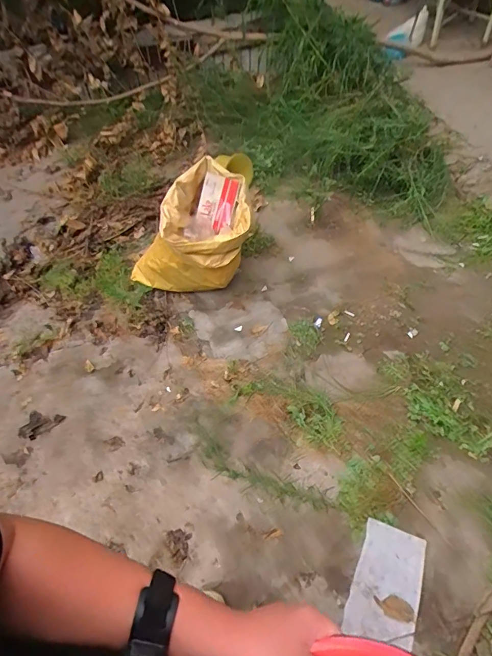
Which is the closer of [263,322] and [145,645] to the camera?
[145,645]

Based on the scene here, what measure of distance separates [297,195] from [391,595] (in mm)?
1908

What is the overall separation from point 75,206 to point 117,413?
1.28m

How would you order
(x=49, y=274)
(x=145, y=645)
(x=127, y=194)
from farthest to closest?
(x=127, y=194) → (x=49, y=274) → (x=145, y=645)

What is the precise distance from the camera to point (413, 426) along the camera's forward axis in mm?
1553

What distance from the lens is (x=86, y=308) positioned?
6.164ft

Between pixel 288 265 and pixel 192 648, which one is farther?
pixel 288 265

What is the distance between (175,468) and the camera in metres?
1.45

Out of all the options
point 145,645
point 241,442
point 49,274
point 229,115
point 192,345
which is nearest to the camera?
point 145,645

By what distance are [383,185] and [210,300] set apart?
47.16 inches

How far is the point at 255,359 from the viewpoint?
1.69m

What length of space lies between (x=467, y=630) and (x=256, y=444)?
83.8 cm

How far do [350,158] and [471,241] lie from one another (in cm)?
76.2

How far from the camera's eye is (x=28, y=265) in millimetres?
1976

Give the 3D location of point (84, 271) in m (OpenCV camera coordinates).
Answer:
(-0.798, -0.279, 1.982)

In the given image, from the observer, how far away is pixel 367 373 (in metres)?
1.70

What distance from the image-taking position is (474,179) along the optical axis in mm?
2239

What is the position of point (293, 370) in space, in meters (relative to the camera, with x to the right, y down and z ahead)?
(0.200, 0.176, 1.679)

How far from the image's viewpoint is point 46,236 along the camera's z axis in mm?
2044

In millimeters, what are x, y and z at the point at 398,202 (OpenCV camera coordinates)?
(861, -711, 2268)

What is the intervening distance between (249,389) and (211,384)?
0.16 metres

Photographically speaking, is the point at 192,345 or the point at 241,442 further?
the point at 192,345

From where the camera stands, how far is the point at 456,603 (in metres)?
1.24
